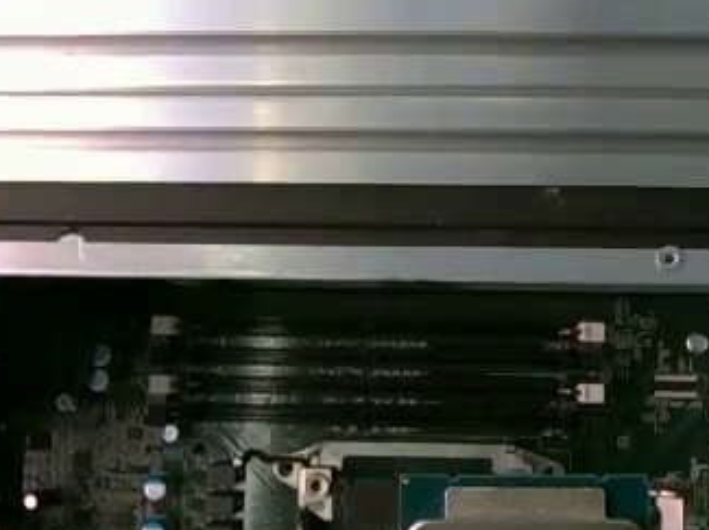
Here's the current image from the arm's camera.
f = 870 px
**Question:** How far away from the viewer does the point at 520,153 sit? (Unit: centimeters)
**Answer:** 33.7

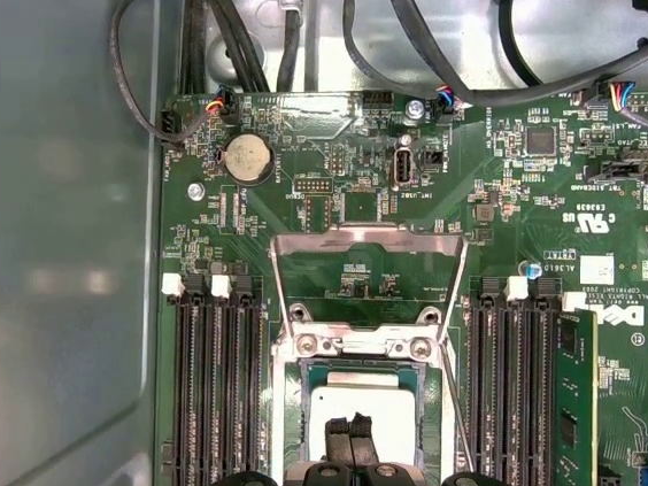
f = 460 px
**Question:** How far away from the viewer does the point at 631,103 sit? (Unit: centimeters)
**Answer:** 18.8

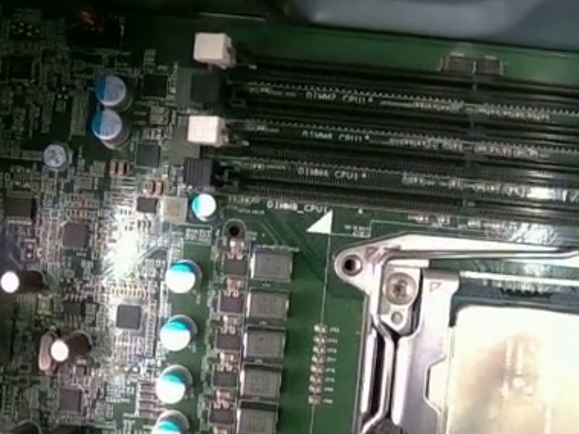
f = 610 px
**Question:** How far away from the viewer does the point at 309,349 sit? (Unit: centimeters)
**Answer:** 16.2

